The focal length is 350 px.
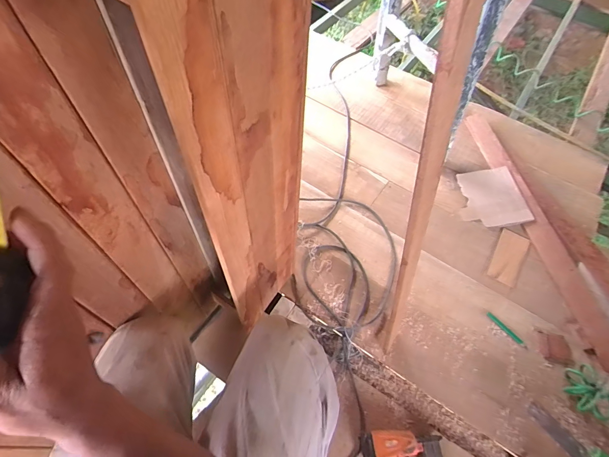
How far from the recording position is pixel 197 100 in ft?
1.008

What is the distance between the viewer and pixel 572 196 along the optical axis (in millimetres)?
973

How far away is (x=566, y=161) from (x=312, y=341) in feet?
3.268

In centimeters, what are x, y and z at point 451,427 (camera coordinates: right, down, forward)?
(32.4, 43.8, 77.2)

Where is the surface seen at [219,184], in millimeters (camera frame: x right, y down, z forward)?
(-99, -51, 409)

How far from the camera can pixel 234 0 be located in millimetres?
286

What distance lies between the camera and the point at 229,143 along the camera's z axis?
0.384 meters

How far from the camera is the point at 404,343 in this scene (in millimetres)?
880

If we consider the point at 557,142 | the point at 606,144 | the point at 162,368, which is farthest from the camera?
the point at 606,144

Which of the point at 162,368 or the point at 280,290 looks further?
the point at 280,290

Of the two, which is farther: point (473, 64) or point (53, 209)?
point (473, 64)

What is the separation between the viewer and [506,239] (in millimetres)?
968

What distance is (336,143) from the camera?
1193mm

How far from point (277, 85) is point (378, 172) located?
0.769m

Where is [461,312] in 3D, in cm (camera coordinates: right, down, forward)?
(38.5, 20.7, 86.1)

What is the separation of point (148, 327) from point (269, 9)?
19.16 inches

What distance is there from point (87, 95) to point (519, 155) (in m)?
1.149

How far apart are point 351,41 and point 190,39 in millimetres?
1459

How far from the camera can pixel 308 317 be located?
0.913 meters

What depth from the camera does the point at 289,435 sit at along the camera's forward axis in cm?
48.1

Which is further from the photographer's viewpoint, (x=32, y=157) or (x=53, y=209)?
(x=53, y=209)

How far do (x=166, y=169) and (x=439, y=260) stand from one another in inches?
29.93

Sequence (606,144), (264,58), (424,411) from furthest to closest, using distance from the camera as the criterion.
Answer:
1. (606,144)
2. (424,411)
3. (264,58)
